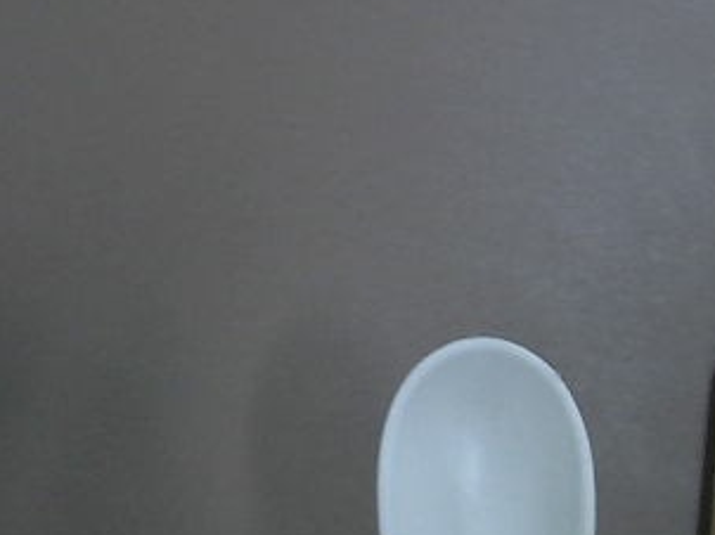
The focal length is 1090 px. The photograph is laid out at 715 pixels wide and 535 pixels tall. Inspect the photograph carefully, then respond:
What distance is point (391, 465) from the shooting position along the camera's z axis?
188mm

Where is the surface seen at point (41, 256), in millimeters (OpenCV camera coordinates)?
(-83, -3, 294)

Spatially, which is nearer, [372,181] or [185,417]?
[185,417]

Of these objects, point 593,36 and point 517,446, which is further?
point 593,36

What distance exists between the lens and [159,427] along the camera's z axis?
10.75 inches

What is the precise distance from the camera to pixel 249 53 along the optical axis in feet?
1.117

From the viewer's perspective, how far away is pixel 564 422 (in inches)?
7.70

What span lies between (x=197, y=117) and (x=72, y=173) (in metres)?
0.040

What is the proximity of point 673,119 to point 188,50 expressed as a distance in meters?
0.153

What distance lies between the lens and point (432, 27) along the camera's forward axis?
356 mm

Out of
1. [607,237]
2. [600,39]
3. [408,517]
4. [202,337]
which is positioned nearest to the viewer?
[408,517]

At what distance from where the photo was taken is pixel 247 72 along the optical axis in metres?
0.336

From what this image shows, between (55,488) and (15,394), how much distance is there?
0.027 m

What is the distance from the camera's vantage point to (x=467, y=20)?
36.0 cm

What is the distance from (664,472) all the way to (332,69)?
15.6cm

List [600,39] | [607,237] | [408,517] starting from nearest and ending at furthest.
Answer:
[408,517]
[607,237]
[600,39]

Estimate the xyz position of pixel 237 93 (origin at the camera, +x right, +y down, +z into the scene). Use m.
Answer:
(-0.035, -0.051, 0.331)

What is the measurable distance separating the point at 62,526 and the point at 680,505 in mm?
154

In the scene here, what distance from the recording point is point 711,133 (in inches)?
13.68

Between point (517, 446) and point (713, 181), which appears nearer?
point (517, 446)

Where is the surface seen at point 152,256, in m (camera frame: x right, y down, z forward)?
(-0.055, -0.003, 0.298)

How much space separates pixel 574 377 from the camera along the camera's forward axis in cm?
29.4

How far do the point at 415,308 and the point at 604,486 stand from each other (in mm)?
70
